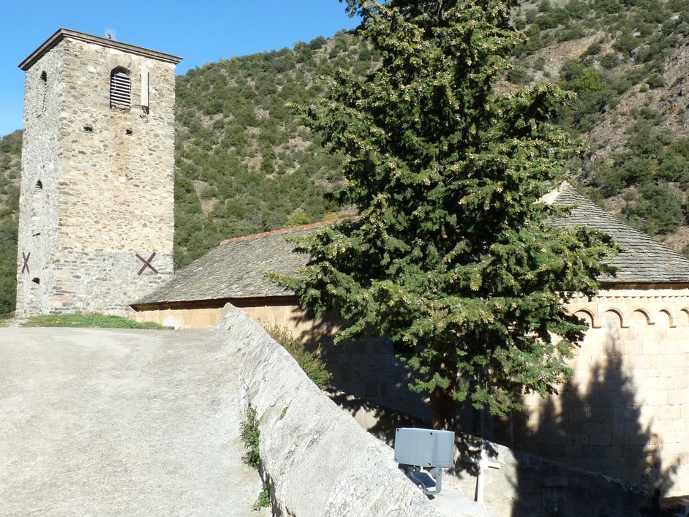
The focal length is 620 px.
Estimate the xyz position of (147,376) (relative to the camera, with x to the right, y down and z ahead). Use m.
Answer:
(-2.79, 1.67, 8.97)

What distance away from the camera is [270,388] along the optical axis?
7250 mm

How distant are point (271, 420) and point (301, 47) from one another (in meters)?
77.2

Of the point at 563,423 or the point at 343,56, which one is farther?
the point at 343,56

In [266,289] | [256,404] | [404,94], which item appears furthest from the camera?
[266,289]

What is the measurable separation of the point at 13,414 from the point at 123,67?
18.2 metres

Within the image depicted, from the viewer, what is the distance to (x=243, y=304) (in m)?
17.9

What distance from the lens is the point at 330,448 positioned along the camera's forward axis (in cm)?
502

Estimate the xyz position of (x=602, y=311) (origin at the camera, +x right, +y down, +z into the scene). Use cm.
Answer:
(540, 111, 1301)

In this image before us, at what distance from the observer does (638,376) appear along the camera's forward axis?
13018 millimetres

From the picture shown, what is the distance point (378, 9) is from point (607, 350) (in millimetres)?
8265

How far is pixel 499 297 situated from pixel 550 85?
123 inches

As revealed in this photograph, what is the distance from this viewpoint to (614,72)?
61166 millimetres

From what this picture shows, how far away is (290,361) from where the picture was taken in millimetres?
7526

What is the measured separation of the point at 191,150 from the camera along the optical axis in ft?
197

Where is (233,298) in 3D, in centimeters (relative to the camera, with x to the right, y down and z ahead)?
(-314, 113, 1780)

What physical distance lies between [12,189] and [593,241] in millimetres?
55608

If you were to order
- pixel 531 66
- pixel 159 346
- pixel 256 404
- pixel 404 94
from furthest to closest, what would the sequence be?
pixel 531 66
pixel 159 346
pixel 404 94
pixel 256 404

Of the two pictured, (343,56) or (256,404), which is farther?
(343,56)

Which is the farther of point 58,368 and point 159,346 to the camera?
point 159,346

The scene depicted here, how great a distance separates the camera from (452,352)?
9131mm

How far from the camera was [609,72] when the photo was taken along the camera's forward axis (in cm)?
6136

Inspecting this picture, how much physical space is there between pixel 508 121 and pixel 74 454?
7.28 m
